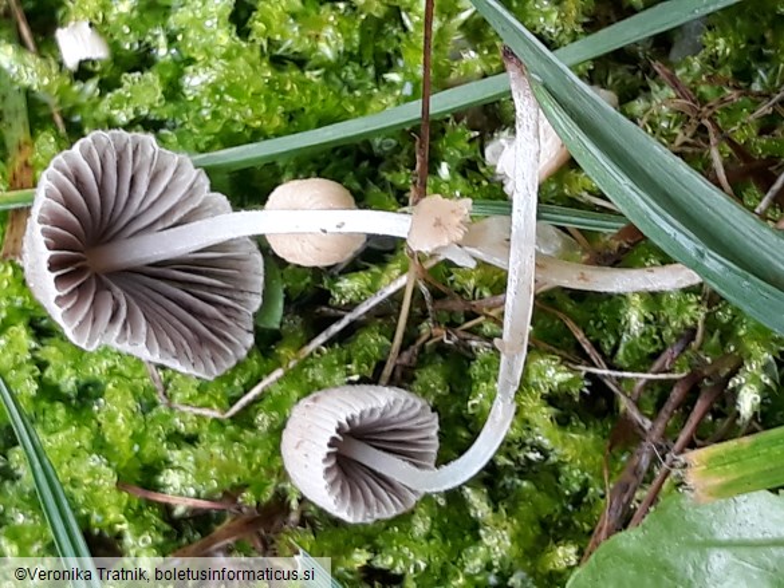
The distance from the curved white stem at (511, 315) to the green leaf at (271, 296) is 1.8 cm.
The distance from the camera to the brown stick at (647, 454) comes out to 9.4 cm.
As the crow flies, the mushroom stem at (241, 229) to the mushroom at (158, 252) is 0.6 cm.
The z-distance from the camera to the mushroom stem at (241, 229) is 9.0 cm.
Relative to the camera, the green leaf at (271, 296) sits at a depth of 9.7 cm.
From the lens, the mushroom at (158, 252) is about 9.3 cm away.
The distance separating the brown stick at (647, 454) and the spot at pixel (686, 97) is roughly 2.3 cm.
